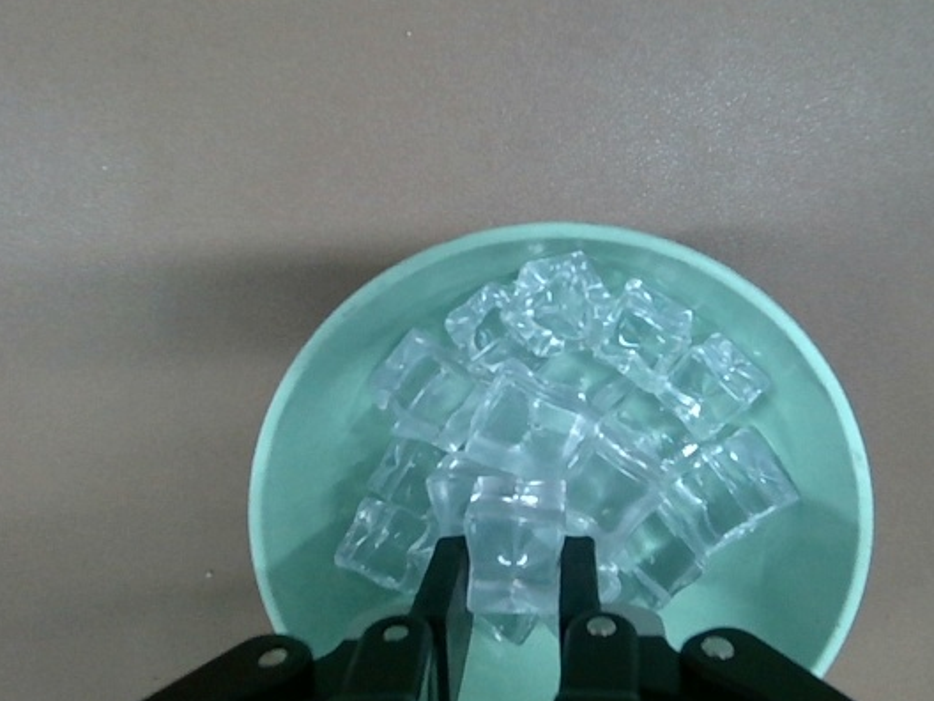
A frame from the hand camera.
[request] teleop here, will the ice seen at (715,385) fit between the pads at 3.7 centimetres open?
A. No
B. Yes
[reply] B
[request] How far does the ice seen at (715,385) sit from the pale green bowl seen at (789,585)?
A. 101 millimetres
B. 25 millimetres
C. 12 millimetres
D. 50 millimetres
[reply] D
